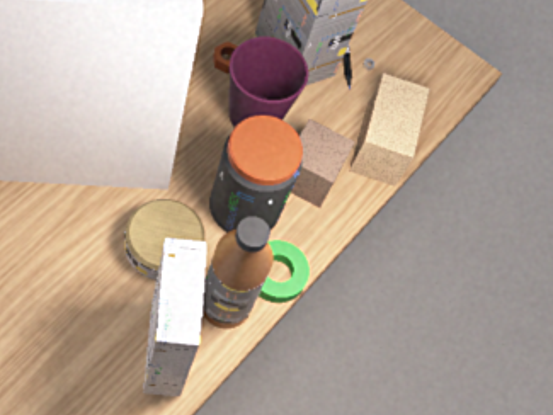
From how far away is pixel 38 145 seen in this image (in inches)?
38.00

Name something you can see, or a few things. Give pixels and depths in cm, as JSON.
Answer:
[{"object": "jar", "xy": [256, 172], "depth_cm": 93.4}, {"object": "can", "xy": [153, 230], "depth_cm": 100.0}, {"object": "box", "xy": [176, 317], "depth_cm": 82.5}]

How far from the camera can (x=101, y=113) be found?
36.02 inches

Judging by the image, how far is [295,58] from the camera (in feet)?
3.507

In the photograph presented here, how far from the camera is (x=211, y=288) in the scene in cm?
93.8

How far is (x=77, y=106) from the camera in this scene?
902 mm

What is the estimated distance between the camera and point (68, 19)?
78.2cm
